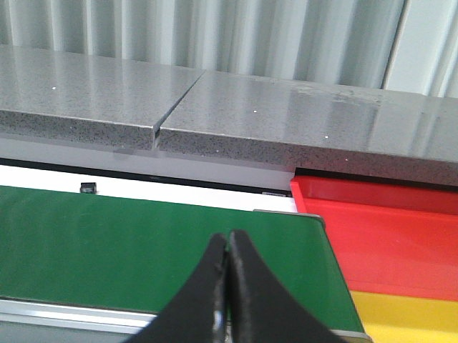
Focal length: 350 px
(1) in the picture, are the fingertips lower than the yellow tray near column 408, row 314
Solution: no
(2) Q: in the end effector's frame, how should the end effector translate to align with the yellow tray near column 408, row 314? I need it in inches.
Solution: 6.7 to the right, then 7.3 down
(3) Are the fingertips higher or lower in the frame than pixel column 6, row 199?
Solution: lower
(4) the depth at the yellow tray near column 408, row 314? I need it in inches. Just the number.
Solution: 13.4
